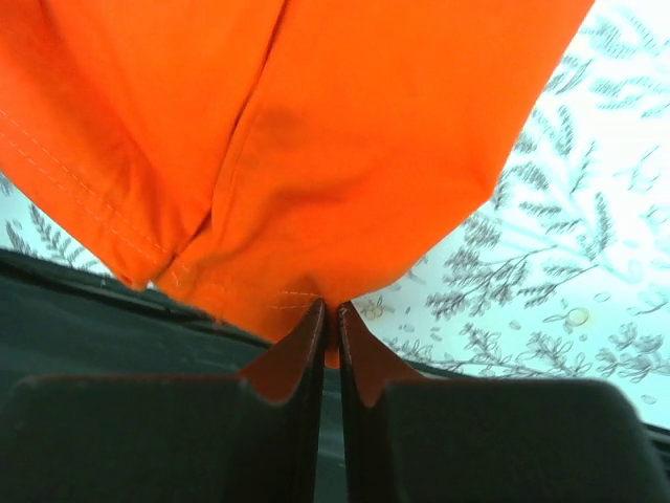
How far off is the spot at pixel x=564, y=302 from whoever took this picture? No need to be exact.
188 mm.
Estimate how far from the lens the spot at pixel x=619, y=384 is. No need to be exact.
197 mm.
Compute the depth of the spot at pixel x=120, y=133 in camera coordinates. No need to be exact.
173 mm.
If you stretched a string from the spot at pixel x=195, y=77 straight to the spot at pixel x=621, y=183, how long would it be? No need to be exact.
181 mm.
Distance of the spot at pixel x=409, y=226 from the lens? No need to be exact.
168 mm.
What depth would a depth sensor at the camera report for the spot at pixel x=646, y=135? No need to be exact.
162 mm.
What depth would a depth sensor at the camera report for the spot at pixel x=621, y=183? No need to be exact.
169 mm.
